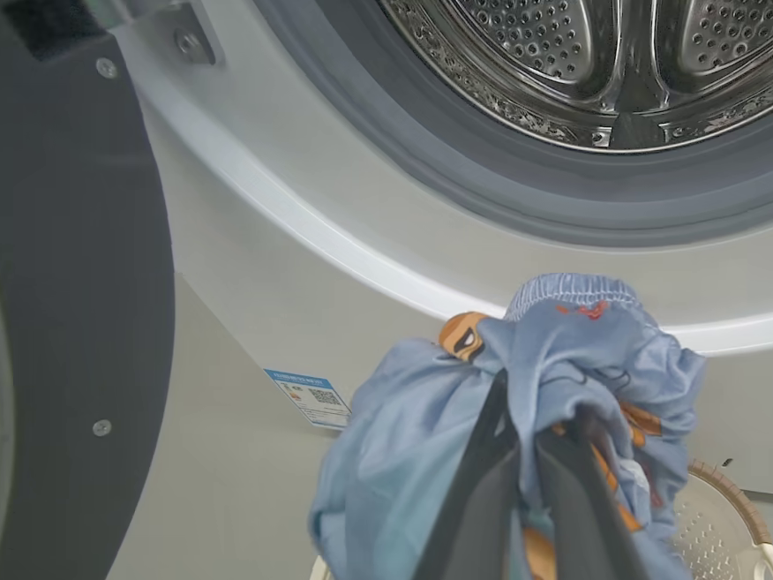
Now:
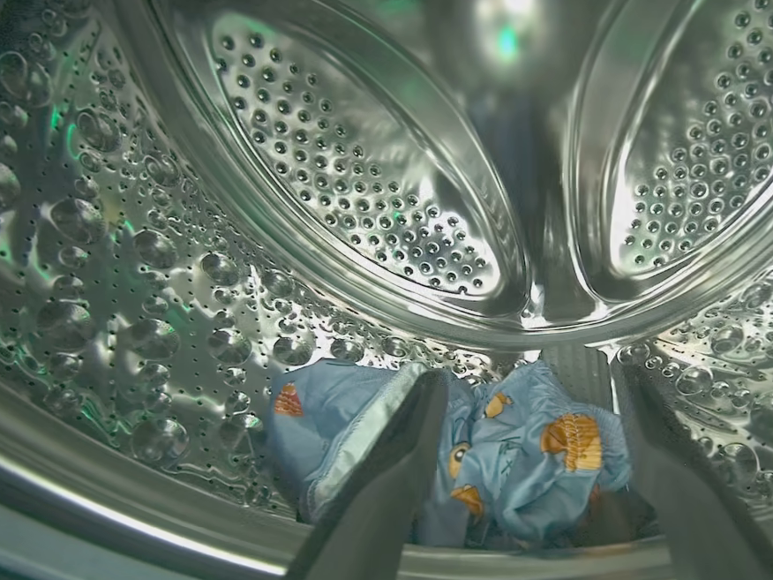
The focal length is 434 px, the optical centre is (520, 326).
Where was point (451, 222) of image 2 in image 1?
[561, 7]
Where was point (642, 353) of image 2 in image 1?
[692, 131]
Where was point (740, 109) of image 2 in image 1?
out of view
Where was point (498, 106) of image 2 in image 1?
out of view
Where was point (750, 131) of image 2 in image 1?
out of view
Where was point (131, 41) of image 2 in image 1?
out of view
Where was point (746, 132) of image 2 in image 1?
out of view
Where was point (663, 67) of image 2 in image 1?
out of view
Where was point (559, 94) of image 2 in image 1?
out of view
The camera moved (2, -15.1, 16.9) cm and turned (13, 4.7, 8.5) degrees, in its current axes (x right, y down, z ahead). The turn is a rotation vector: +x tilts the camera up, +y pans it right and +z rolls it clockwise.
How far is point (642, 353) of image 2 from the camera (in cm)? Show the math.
Match in image 1: (692, 131)
Lens distortion: small
Without the rotation = (692, 131) rotated by (-13, -4.7, -8.5) degrees = (621, 225)
Disparity in y = 225 - 353 = -128 px
Pixels from centre = 225 - 326 = -101 px
Depth = (focal length * move down - pixels from centre * move ahead) / disparity = (434 * (-15.1) - (-101) * 16.9) / (-128) = (-6553.4 - (-1706.9)) / (-128) = -4846.5 / (-128) = 37.9 cm
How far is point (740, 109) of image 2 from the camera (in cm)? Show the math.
Match in image 1: out of view, so can't triangulate
Depth by eye ≈ 30.7 cm
